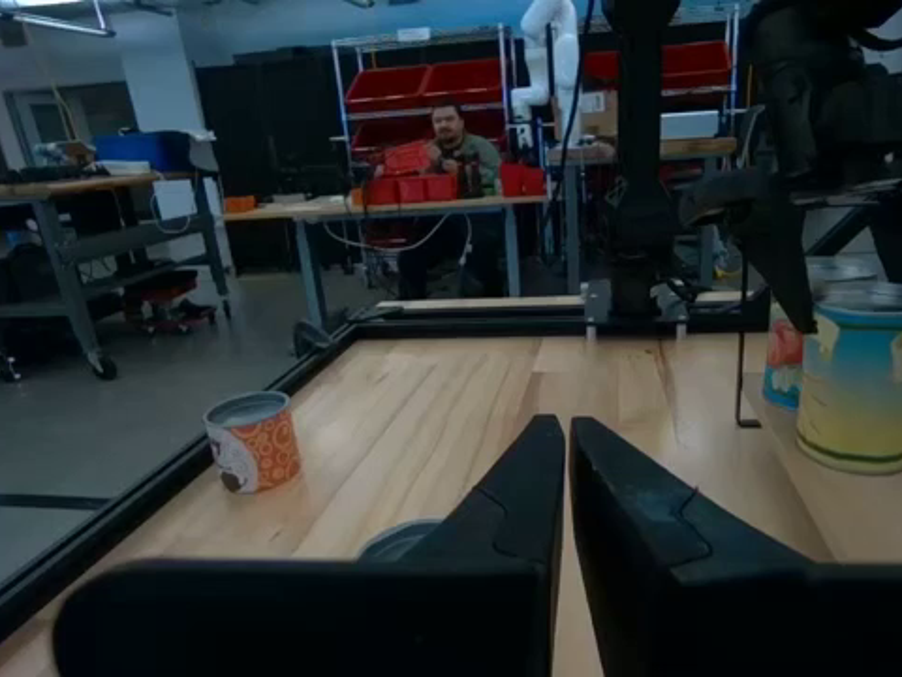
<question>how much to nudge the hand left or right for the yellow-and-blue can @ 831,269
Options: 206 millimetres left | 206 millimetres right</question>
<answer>206 millimetres right</answer>
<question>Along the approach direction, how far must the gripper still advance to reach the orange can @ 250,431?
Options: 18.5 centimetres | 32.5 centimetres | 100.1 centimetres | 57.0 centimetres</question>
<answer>32.5 centimetres</answer>
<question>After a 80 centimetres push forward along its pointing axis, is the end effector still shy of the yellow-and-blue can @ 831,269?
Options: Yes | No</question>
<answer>No</answer>
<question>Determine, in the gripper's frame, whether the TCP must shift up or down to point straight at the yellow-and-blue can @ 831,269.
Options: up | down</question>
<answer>down</answer>
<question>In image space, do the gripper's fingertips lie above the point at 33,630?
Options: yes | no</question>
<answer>yes</answer>
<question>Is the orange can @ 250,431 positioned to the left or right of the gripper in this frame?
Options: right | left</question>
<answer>left</answer>
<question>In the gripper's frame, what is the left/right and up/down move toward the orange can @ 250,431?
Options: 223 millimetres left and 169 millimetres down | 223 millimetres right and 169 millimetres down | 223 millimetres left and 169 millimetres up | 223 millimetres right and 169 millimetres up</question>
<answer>223 millimetres left and 169 millimetres down</answer>
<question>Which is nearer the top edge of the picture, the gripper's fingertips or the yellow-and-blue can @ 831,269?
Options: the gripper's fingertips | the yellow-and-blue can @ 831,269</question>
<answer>the yellow-and-blue can @ 831,269</answer>
